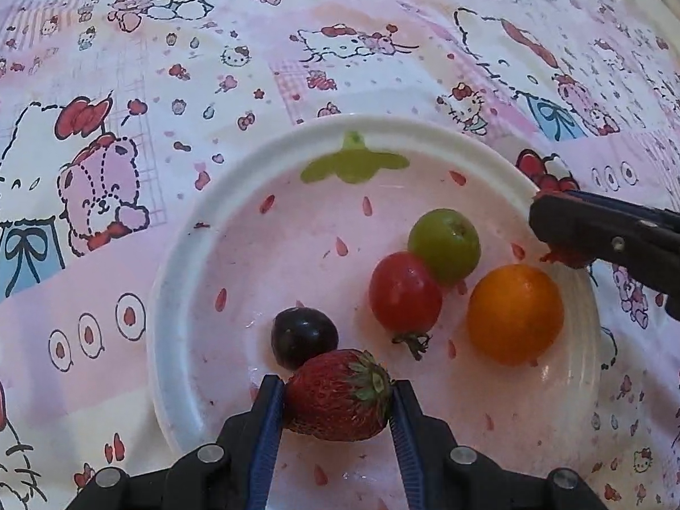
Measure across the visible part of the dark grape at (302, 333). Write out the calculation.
Actual span ≈ 2.5 cm
Opposite edges: (272, 349), (329, 319)
Span in pixels = √((329 - 272)² + (349 - 319)²) = 64 px
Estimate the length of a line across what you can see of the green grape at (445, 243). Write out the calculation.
Actual span ≈ 3.2 cm
Opposite edges: (421, 217), (472, 271)
Span in pixels = √((472 - 421)² + (271 - 217)²) = 74 px
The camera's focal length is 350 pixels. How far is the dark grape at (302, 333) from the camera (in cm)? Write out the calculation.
Distance from the camera = focal length · actual span / span in pixels = 350 · 2.5 / 64 = 13.7 cm
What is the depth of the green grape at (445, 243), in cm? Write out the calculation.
Distance from the camera = focal length · actual span / span in pixels = 350 · 3.2 / 74 = 15.1 cm
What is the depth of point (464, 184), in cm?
16.0
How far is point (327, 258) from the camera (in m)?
0.153
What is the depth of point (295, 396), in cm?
10.8
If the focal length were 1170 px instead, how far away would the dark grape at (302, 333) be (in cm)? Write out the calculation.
Distance from the camera = focal length · actual span / span in pixels = 1170 · 2.5 / 64 = 45.7 cm
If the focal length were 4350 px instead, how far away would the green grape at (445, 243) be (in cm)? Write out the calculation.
Distance from the camera = focal length · actual span / span in pixels = 4350 · 3.2 / 74 = 188.1 cm
